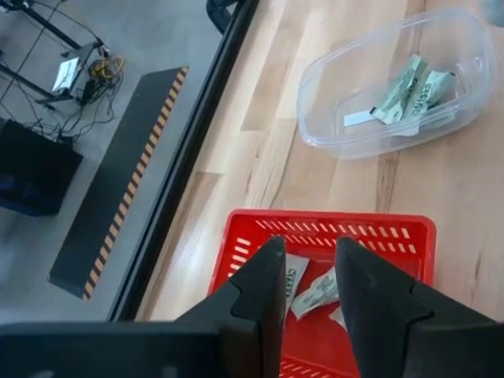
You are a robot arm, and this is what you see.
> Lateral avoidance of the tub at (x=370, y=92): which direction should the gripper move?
Left
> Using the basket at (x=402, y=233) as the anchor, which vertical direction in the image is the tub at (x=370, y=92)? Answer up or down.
Up
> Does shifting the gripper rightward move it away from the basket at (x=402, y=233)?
Nope
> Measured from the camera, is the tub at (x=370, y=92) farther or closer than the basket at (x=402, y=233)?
Farther
